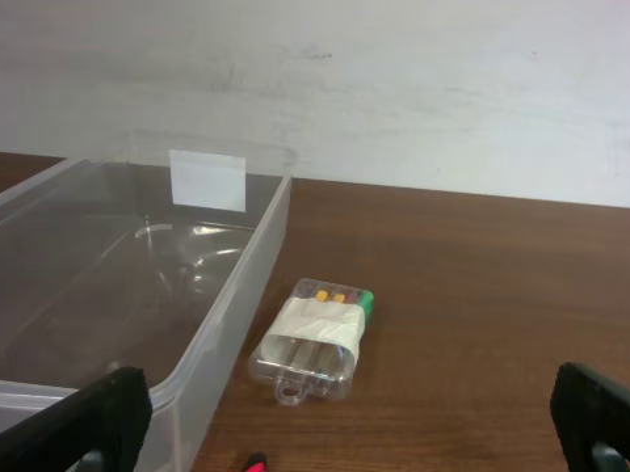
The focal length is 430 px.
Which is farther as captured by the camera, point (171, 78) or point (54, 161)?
point (54, 161)

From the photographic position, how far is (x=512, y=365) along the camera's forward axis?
330 mm

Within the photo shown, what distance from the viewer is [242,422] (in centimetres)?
28.1

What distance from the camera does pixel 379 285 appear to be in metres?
0.417

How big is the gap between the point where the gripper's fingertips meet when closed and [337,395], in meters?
0.220

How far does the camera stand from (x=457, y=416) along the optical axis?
0.944 ft

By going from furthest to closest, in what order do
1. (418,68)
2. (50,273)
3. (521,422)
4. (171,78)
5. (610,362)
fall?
(171,78), (418,68), (50,273), (610,362), (521,422)

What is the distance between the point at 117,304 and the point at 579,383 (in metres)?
0.370

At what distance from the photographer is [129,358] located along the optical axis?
32.5 cm

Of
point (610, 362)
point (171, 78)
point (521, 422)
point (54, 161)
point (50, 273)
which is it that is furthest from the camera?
point (54, 161)

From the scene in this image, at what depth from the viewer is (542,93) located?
54.8 centimetres

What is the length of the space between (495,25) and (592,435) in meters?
0.561

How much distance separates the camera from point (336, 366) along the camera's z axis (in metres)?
0.318

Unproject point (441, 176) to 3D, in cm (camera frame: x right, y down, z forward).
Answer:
(18.8, -8.8, 61.6)

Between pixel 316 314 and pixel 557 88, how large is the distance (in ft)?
1.533

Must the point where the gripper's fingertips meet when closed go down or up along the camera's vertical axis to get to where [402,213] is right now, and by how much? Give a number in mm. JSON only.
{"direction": "up", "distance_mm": 64}

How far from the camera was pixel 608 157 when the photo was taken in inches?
22.82

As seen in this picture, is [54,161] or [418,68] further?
[54,161]

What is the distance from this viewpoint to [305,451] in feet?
0.867

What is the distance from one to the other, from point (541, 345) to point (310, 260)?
9.18 inches

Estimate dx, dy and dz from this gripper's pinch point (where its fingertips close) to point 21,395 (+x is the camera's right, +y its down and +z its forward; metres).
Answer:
(-0.124, 0.030, 0.085)

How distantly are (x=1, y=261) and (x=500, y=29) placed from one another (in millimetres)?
576

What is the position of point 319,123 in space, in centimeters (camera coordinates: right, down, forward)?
(0.8, -15.6, 59.7)

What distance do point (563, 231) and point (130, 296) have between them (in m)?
0.514

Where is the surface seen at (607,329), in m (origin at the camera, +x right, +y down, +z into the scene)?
(0.272, 0.088, 0.370)

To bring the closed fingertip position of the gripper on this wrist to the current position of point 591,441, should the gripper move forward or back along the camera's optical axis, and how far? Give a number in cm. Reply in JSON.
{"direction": "back", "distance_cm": 1.8}

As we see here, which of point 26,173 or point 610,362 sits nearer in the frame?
point 610,362
